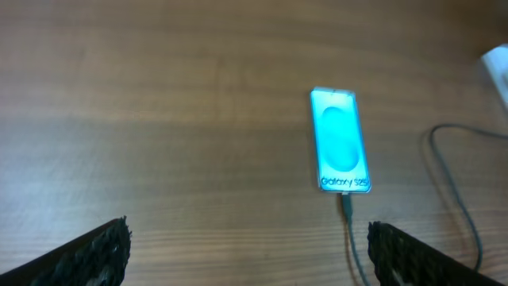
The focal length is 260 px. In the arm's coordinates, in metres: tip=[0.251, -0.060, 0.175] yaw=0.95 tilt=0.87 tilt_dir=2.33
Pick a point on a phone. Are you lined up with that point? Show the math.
Phone: at (343, 171)
Where the gripper would land if lowered vertically: (213, 245)
Error right in the picture ≈ 0.158 m
Error up in the picture ≈ 0.091 m
Picture right, in the arm's axes = (cos(yaw), sin(yaw)) = (cos(0.95), sin(0.95)) = (0.582, 0.813)
Picture up, in the arm's axes = (-sin(yaw), cos(yaw)) = (-0.813, 0.582)
Move = error right × picture right + error up × picture up = 0.158 × (0.582, 0.813) + 0.091 × (-0.813, 0.582) = (0.018, 0.181) m
Target = tip + move = (0.251, -0.060) + (0.018, 0.181) = (0.269, 0.121) m
Length of the move = √(0.018² + 0.181²) = 0.182 m
Lined up (within 0.02 m)? 0.182 ≥ 0.02, so no
